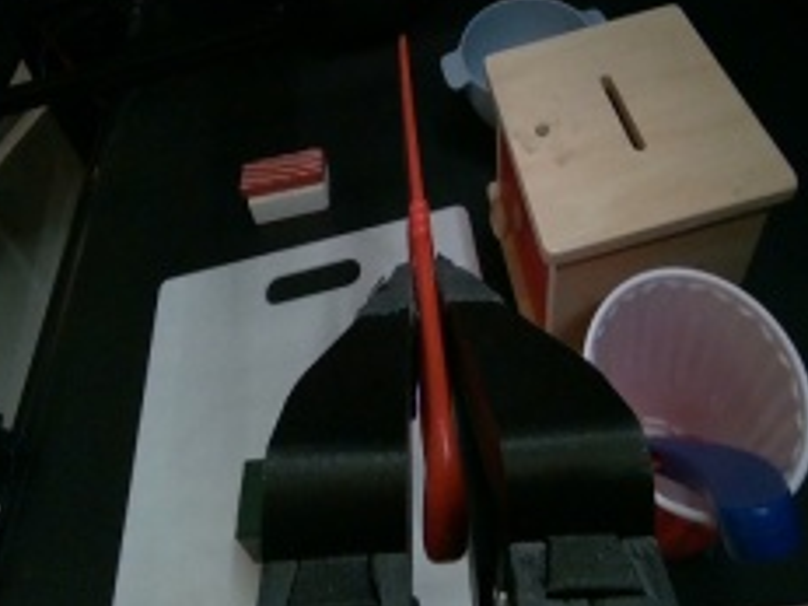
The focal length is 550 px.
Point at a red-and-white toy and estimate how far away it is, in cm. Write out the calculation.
Position in the image: (285, 180)
Endpoints: (245, 195), (326, 177)
Size in the image = √((326 - 245)² + (195 - 177)²) = 83 px
Actual size ≈ 7.4 cm
Depth = focal length × actual size / size in the image = 550 × 7.4 / 83 = 49.0 cm
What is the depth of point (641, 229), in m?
0.300
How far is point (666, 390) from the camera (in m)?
0.323
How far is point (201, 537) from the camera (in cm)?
36.1
